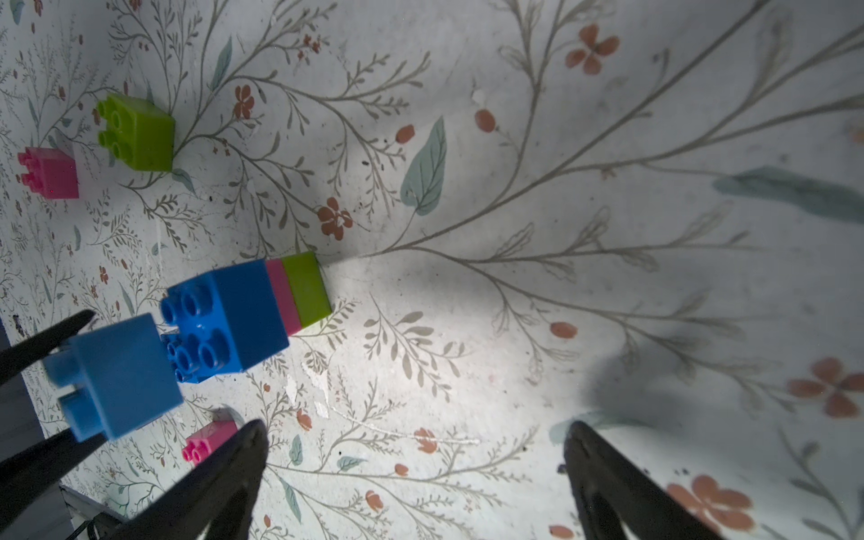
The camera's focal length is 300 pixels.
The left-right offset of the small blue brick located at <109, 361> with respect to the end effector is 0.095 meters to the left.
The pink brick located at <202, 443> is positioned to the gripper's left.
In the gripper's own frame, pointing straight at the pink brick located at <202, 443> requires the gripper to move down.
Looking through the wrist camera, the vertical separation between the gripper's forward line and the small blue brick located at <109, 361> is 0.022 meters up.
